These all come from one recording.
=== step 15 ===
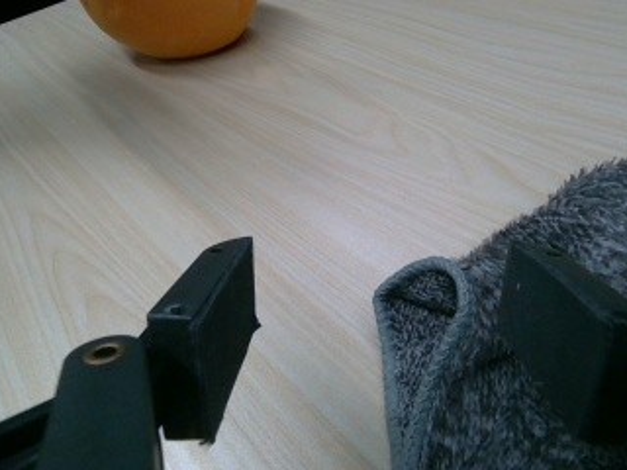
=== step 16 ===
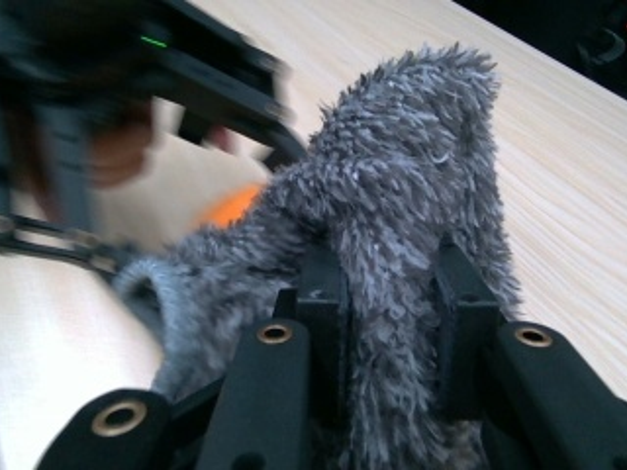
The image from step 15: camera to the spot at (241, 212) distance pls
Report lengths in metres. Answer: 0.218 metres
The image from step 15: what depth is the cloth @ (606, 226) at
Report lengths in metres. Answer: 0.128 metres
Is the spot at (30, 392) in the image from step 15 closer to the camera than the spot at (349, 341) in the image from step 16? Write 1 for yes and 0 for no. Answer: 0
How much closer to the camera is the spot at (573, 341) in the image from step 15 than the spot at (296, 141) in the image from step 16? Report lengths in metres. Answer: 0.106 metres
